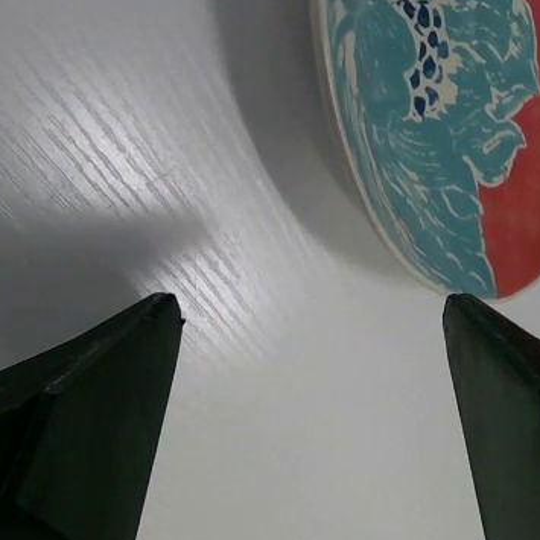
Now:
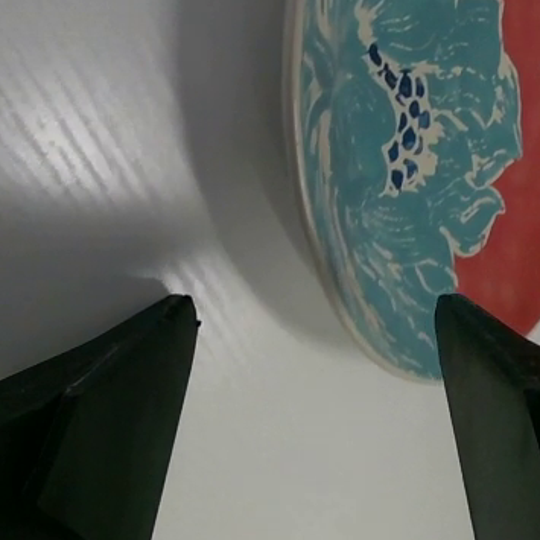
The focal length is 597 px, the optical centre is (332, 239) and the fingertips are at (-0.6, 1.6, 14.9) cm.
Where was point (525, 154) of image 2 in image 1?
out of view
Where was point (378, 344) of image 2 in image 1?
[409, 255]
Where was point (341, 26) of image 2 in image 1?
out of view
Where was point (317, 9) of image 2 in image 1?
out of view
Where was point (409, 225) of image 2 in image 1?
[434, 151]
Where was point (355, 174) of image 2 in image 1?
[380, 96]
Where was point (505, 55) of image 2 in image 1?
out of view
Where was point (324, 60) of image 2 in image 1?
out of view
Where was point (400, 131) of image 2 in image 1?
[421, 59]
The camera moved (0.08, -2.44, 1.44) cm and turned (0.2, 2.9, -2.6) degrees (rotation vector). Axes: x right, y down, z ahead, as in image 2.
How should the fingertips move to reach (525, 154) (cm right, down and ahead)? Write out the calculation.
In image 1: out of view, so can't triangulate
Depth by eye: about 25.1 cm
Right of the camera = (x - centre x) * depth / focal length = (525 - 332) * 25.1 / 597 = 8.1 cm
Down from the camera = (y - centre y) * depth / focal length = (154 - 239) * 25.1 / 597 = -3.6 cm
Offset = (right, down, depth) - fingertips = (8.1, -3.6, 25.1) - (-0.6, 1.6, 14.9) = (8.7, -5.2, 10.2) cm
Between the fingers? no
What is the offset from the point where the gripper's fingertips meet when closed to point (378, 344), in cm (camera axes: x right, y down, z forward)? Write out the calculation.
In image 1: (409, 255)
Lens distortion: small
Corrected for the turn = (409, 255) rotated by (-0.2, -2.9, 2.6) degrees = (378, 260)
Disparity in y = 260 - 344 = -84 px
Pixels from centre = 260 - 239 = 21 px
Depth = (focal length * move down - pixels from centre * move ahead) / disparity = (597 * (-2.44) - 21 * 1.44) / (-84) = (-1456.68 - 30.24) / (-84) = -1486.92 / (-84) = 17.7 cm
Right of the camera = (x - centre x) * depth / focal length = (378 - 332) * 17.7 / 597 = 1.4 cm
Down from the camera = (y - centre y) * depth / focal length = (344 - 239) * 17.7 / 597 = 3.1 cm
Offset = (right, down, depth) - fingertips = (1.4, 3.1, 17.7) - (-0.6, 1.6, 14.9) = (2.0, 1.5, 2.8) cm
Between the fingers? no
